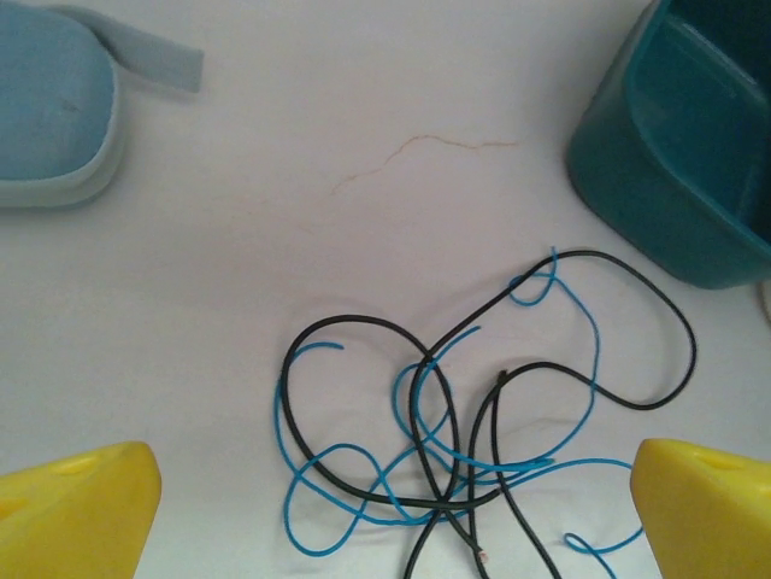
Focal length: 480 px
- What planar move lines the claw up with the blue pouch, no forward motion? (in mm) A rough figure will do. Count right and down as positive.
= (-126, -75)
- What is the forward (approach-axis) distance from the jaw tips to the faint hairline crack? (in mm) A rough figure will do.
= 177
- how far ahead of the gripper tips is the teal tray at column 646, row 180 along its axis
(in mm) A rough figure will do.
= 176
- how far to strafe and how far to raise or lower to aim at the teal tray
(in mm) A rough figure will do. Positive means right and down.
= (+132, -17)
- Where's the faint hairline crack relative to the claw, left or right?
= left
